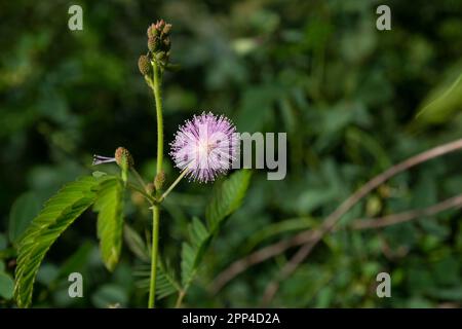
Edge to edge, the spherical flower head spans 1.8 cm.
